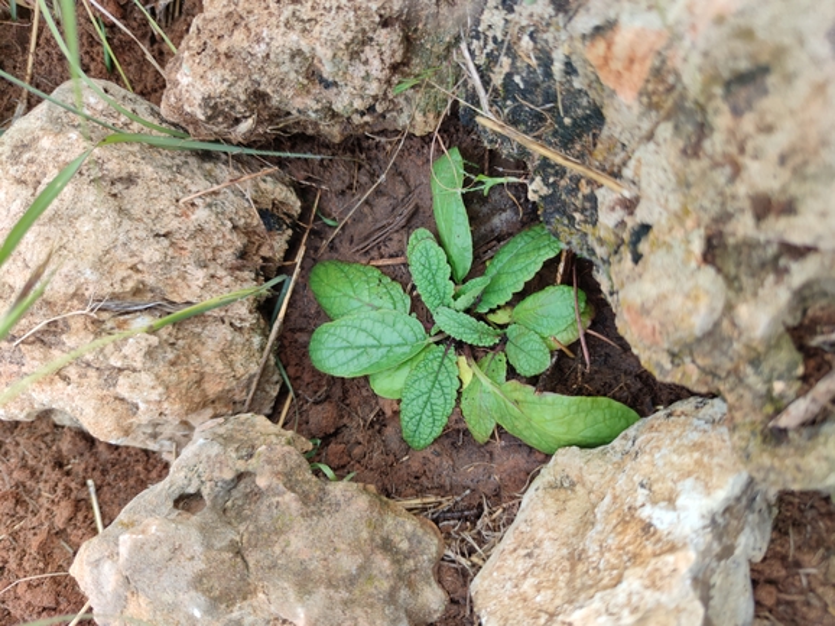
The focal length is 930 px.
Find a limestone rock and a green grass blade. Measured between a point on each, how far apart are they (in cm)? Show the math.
Limestone rock: pixel (259, 544), depth ≈ 31.6 cm
Green grass blade: pixel (194, 145), depth ≈ 33.6 cm
Gap in the image plane ≈ 14.1 cm
Depth gap = 33.6 − 31.6 = 2.0 cm
Straight-line distance = √(gap in the image plane² + depth gap²) = √(14.1² + 2.0²) = 14.2 cm
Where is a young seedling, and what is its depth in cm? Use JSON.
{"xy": [457, 323], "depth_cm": 35.3}
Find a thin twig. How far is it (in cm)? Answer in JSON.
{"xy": [282, 311], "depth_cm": 37.1}
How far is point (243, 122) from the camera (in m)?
0.344
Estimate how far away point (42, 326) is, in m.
0.327
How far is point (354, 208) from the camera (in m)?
0.373
